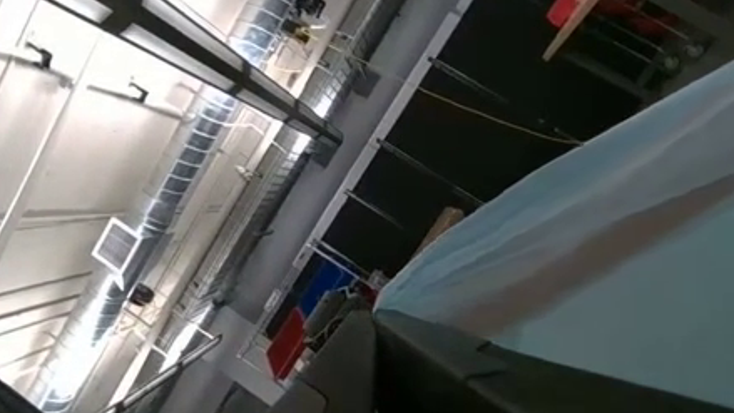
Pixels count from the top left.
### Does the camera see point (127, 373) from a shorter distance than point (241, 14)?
No.

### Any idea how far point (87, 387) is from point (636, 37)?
The distance is about 5.18 m.

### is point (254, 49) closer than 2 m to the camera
No.

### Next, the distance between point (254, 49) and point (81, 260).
The distance is about 2.10 m.

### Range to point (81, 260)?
Roughly 4.00 m.

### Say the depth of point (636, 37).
The depth is 3.97 m.

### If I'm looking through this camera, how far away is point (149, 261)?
Close to 4.35 m.

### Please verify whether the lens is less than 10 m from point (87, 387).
Yes.

